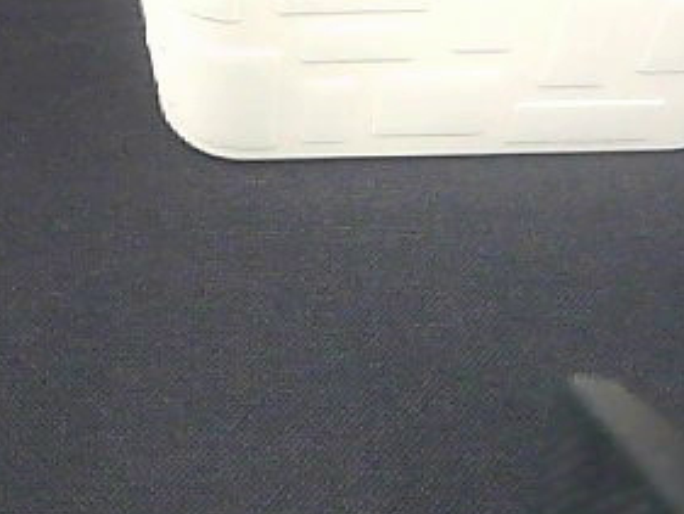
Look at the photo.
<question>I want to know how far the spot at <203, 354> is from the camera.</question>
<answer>It's roughly 39.8 centimetres from the lens.</answer>
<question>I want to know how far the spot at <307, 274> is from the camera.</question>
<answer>It's roughly 41.8 centimetres from the lens.</answer>
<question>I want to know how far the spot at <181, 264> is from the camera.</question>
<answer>It's roughly 41.7 centimetres from the lens.</answer>
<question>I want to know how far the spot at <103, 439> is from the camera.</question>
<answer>It's roughly 37.9 centimetres from the lens.</answer>
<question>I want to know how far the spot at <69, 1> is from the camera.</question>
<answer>It's roughly 48.2 centimetres from the lens.</answer>
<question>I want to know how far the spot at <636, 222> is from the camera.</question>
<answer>It's roughly 44.1 centimetres from the lens.</answer>
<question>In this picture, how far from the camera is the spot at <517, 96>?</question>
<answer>41.6 centimetres.</answer>
